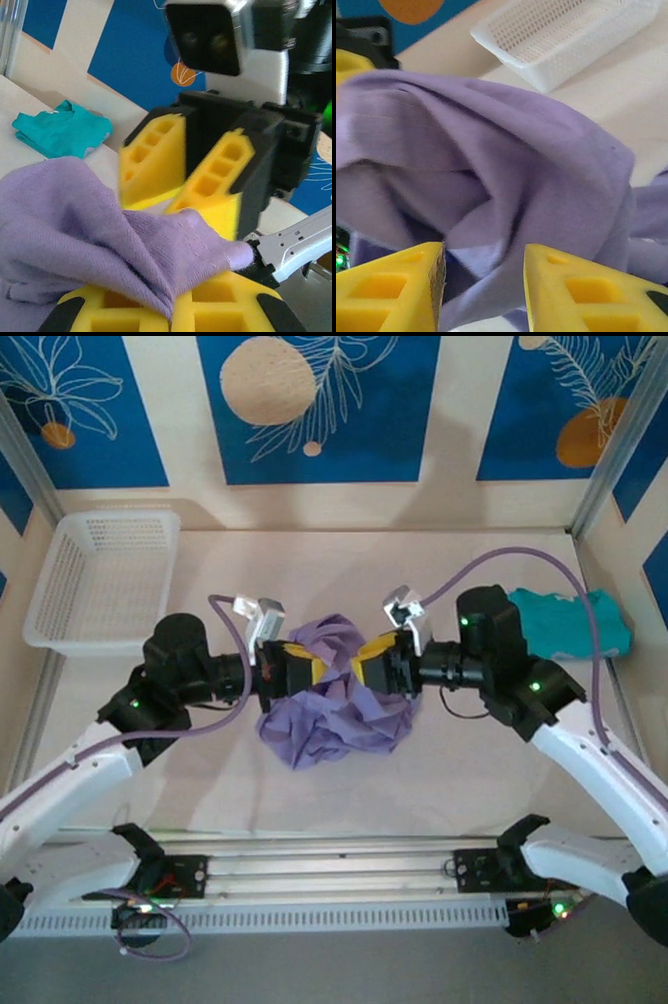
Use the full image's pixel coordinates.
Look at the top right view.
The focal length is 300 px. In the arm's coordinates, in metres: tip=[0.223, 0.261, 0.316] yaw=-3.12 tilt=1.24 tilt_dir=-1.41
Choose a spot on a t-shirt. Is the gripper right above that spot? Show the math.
T-shirt: pixel (490, 158)
Where the gripper would land: (496, 269)
Offset right in the image ≈ 0.009 m
Offset up in the image ≈ 0.026 m
Image right, in the arm's axes = (cos(yaw), sin(yaw)) = (cos(-3.12), sin(-3.12)) = (-1.000, -0.022)
Image up, in the arm's axes = (-sin(yaw), cos(yaw)) = (0.022, -1.000)
Move = offset right × image right + offset up × image up = 0.009 × (-1.000, -0.022) + 0.026 × (0.022, -1.000) = (-0.008, -0.026) m
Goal = tip + move = (0.223, 0.261) + (-0.008, -0.026) = (0.215, 0.235) m
Distance to move = √((-0.008)² + (-0.026)²) = 0.027 m
Lined up (within 0.02 m)? 0.027 ≥ 0.02, so no
